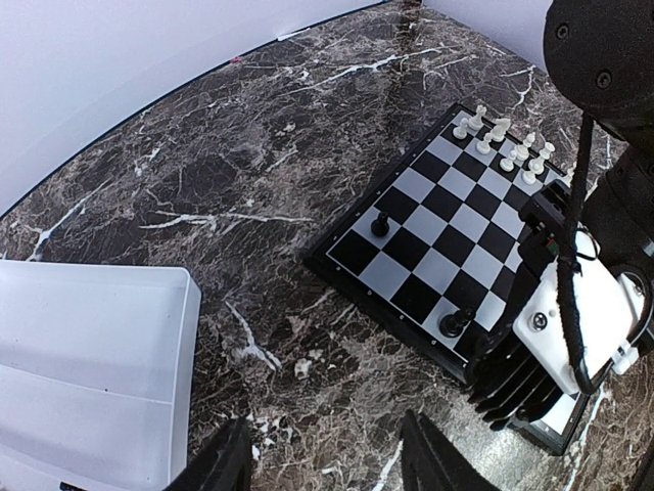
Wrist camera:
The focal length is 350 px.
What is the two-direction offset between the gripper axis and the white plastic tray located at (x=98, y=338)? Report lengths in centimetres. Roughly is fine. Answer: It's 20 centimetres to the left and 9 centimetres down.
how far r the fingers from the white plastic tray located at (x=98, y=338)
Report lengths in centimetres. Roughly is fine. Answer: Roughly 26 centimetres.
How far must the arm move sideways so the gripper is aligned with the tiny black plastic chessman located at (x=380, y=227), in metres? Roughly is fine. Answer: That's 0.05 metres to the right.
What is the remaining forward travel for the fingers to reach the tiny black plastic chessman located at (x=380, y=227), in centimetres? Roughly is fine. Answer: That'd be 21 centimetres.
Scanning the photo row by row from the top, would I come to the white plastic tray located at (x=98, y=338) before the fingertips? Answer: Yes.
